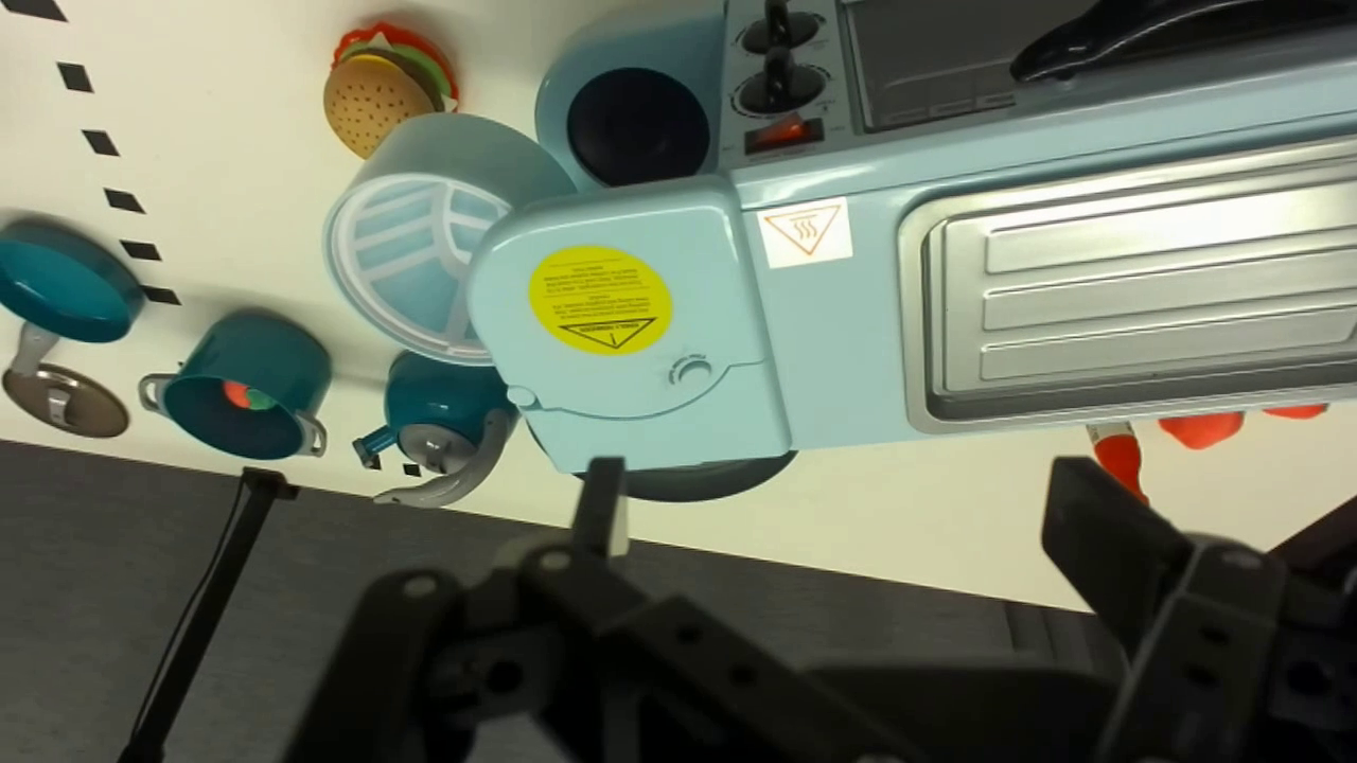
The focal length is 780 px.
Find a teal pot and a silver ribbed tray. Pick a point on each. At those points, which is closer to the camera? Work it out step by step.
Teal pot: pixel (246, 382), depth ~ 62.3 cm
Silver ribbed tray: pixel (1156, 274), depth ~ 32.0 cm
Compare the depths: 32.0 < 62.3
Answer: silver ribbed tray
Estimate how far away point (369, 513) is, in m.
1.457
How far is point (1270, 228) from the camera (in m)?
0.299
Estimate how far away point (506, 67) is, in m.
0.484
